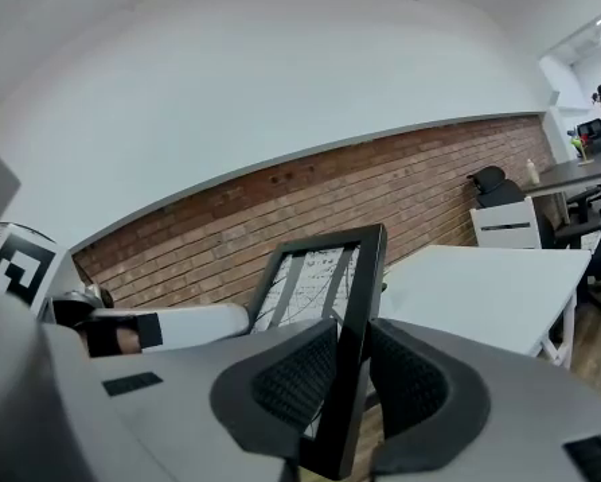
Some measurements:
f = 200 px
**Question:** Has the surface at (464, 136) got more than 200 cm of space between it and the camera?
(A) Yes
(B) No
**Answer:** (B) No

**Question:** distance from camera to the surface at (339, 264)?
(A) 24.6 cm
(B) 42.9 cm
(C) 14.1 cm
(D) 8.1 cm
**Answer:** (C) 14.1 cm

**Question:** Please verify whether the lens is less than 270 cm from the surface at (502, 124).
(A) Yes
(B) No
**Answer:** (A) Yes

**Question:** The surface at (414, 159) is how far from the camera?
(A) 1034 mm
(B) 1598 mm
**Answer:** (A) 1034 mm

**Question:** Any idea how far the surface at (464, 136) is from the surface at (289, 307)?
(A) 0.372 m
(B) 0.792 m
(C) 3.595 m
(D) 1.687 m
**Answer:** (D) 1.687 m

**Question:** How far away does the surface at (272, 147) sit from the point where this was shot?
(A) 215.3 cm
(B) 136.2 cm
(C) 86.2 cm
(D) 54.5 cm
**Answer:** (C) 86.2 cm

